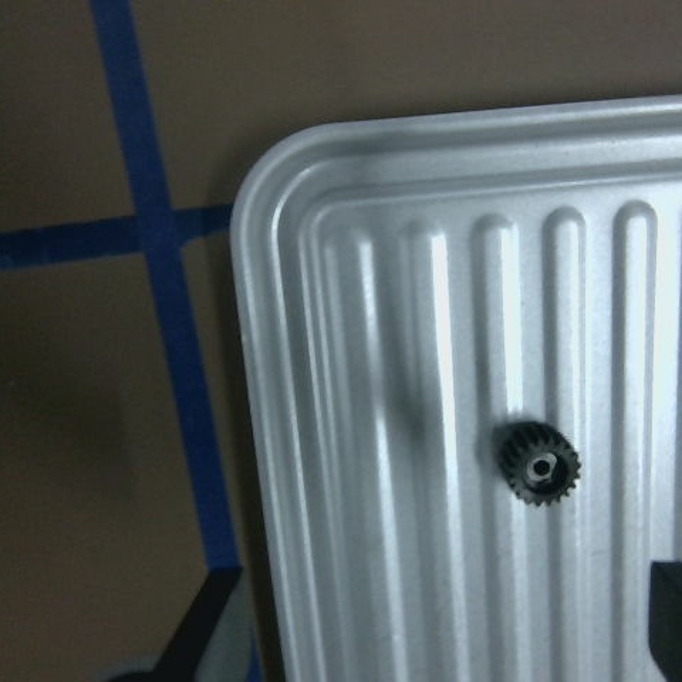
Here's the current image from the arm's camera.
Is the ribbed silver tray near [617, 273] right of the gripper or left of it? right
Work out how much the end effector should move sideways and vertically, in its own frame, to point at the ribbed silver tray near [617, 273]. 5.2 cm right / 7.5 cm up
